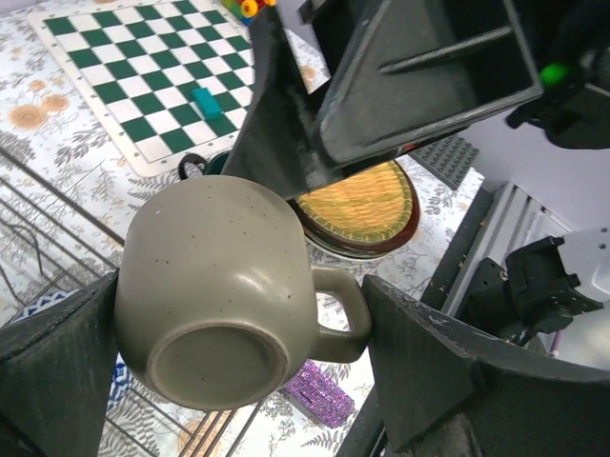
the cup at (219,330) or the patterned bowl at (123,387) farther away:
patterned bowl
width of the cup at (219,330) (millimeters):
59
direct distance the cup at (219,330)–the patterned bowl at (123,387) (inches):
11
